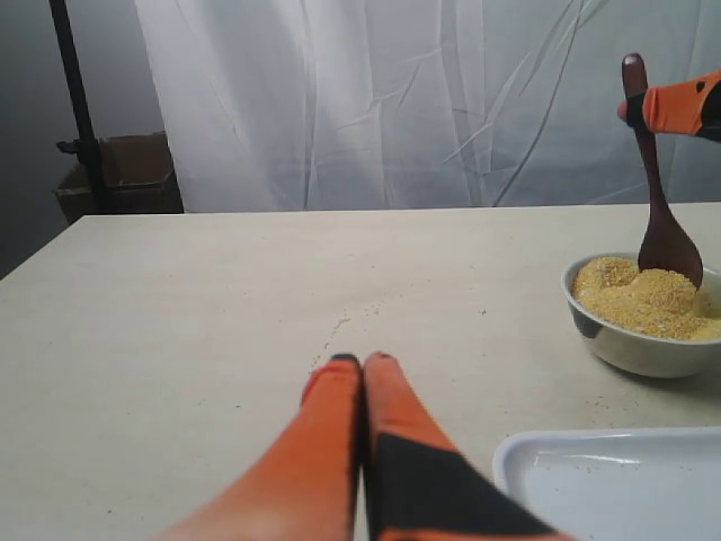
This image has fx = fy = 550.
> In this picture, how far from the camera is point (178, 95)? I need it in cm.
83.0 cm
> Is it the case that point (149, 51) is closer to the camera than point (269, 334)?
No
> Estimate the camera's range to point (562, 256). I need it in cm.
60.0 cm
> Verify: point (45, 55) has smaller depth from the camera than point (410, 157).
No
> Length of the straight line joining point (178, 95) and point (562, 256)? I need it in cm.
58.8 cm
